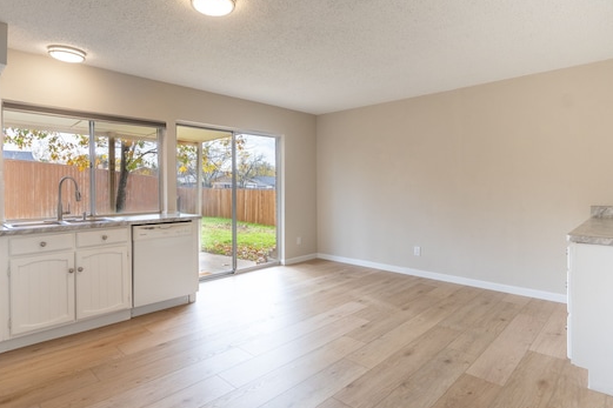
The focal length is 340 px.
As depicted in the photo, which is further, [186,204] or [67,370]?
[186,204]

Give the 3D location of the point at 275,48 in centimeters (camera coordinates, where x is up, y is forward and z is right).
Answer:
(140, 303, -28)

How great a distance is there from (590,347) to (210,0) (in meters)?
3.14

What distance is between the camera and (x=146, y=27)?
2.56 meters

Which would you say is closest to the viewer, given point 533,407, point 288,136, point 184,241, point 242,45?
point 533,407

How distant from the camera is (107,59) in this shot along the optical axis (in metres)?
3.18

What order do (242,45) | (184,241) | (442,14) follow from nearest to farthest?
(442,14)
(242,45)
(184,241)

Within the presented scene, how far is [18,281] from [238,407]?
6.44ft

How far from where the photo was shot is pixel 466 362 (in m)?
2.58

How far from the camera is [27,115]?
307 cm

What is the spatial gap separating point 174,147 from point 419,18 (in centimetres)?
293

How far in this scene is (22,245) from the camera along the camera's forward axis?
254 cm

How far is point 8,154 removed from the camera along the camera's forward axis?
298 centimetres

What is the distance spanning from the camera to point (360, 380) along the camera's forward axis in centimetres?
231

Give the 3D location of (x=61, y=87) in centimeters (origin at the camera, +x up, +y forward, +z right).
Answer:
(114, 318, -240)

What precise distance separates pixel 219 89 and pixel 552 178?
3941 millimetres

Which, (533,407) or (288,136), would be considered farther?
(288,136)

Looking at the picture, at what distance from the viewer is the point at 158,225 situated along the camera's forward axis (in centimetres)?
335

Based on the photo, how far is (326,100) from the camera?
4914 mm

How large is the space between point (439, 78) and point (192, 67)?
108 inches

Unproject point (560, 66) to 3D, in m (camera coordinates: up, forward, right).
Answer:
(1.43, 3.65, 2.61)

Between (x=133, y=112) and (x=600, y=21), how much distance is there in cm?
427

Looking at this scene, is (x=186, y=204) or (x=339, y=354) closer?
(x=339, y=354)
